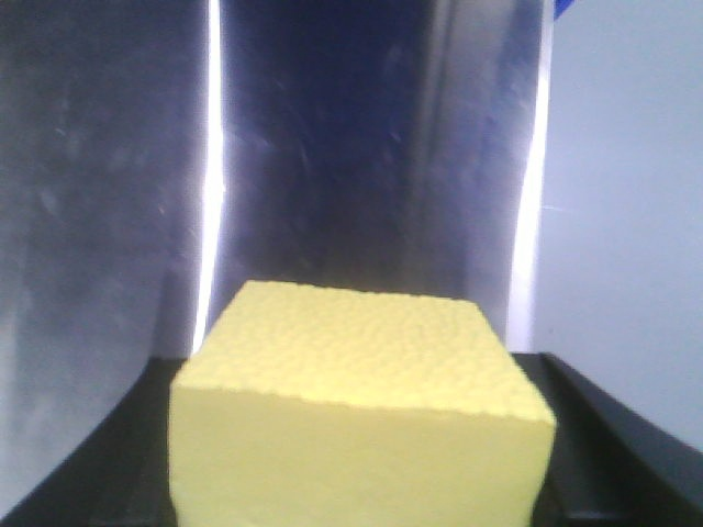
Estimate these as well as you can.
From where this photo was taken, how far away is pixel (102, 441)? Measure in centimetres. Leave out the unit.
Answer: 8.6
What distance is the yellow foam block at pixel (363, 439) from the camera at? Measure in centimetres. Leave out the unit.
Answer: 7.3
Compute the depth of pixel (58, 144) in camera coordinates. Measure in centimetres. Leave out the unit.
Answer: 23.6
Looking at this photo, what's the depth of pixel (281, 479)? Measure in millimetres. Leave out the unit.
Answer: 75
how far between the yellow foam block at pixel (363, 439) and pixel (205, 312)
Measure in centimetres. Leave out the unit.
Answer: 15.9
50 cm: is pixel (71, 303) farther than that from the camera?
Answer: no
